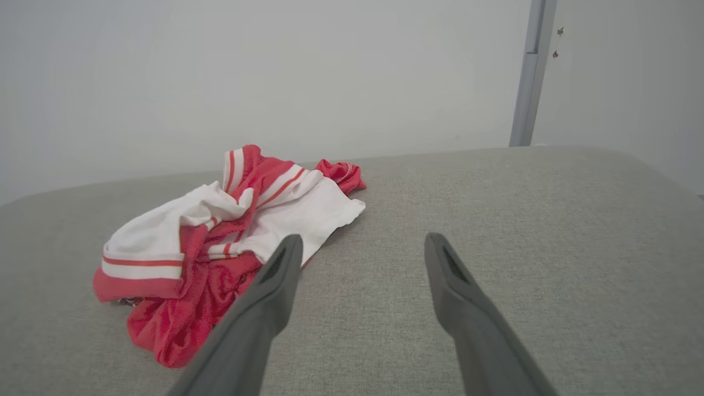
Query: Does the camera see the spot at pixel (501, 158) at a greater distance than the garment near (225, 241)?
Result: yes
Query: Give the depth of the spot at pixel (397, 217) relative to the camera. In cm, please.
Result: 30.8 centimetres
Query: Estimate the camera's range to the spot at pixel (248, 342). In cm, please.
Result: 7.3 centimetres
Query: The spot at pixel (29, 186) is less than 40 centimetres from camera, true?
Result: no
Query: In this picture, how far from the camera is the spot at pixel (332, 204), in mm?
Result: 294 millimetres
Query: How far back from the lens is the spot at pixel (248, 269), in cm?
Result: 23.7 centimetres
